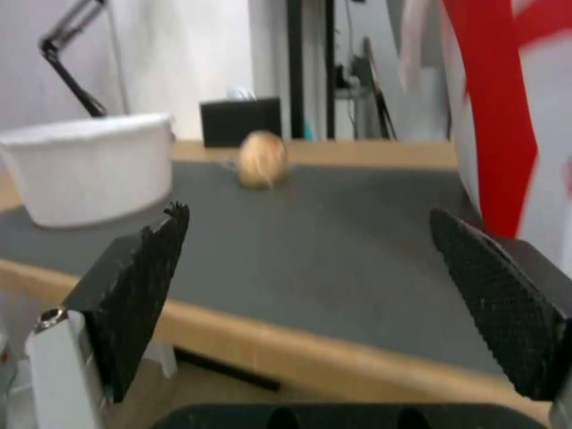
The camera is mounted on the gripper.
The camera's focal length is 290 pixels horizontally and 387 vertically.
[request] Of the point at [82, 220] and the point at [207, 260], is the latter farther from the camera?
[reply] No.
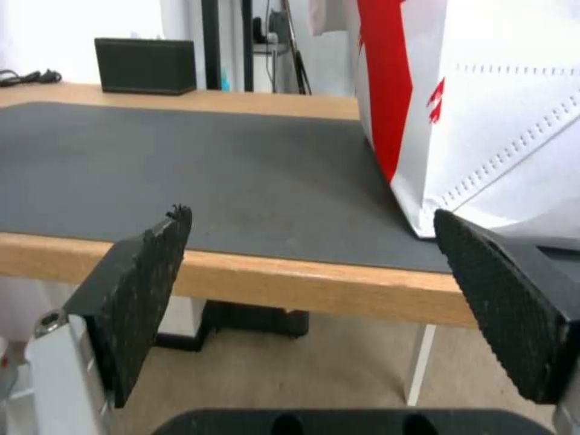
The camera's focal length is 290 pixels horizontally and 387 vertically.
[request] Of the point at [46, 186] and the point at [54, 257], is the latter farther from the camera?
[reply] No.
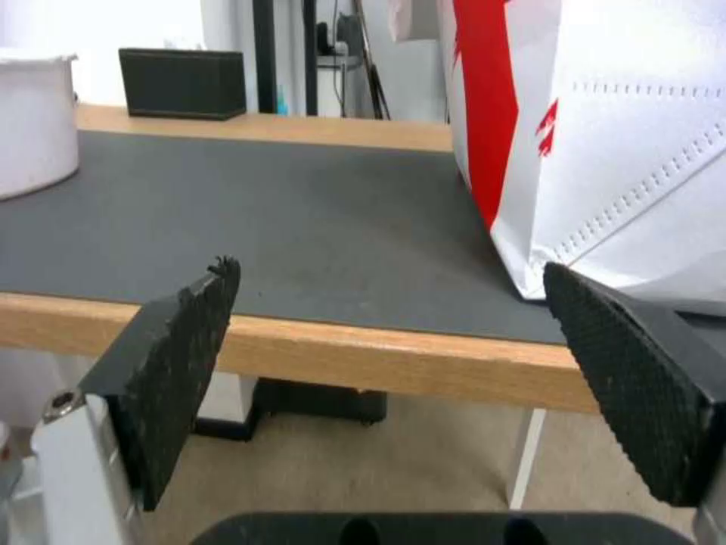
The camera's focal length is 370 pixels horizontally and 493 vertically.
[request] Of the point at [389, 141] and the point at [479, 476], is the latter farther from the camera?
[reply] Yes.
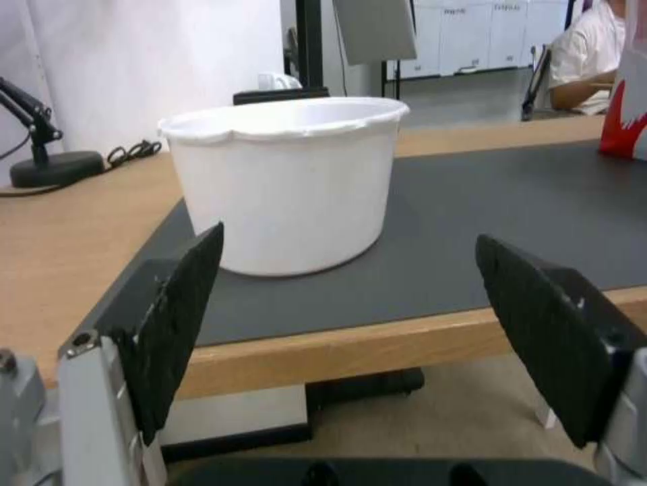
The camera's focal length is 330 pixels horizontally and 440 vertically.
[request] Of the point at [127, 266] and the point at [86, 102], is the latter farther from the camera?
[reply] Yes.
